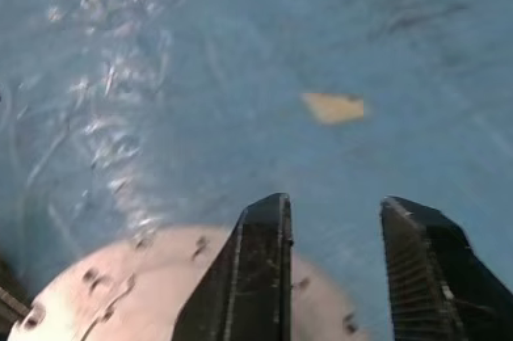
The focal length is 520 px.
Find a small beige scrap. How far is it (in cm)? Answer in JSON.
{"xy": [333, 109], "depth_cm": 24.7}
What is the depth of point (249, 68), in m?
0.27
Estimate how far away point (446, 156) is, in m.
0.22
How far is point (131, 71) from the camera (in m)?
0.28
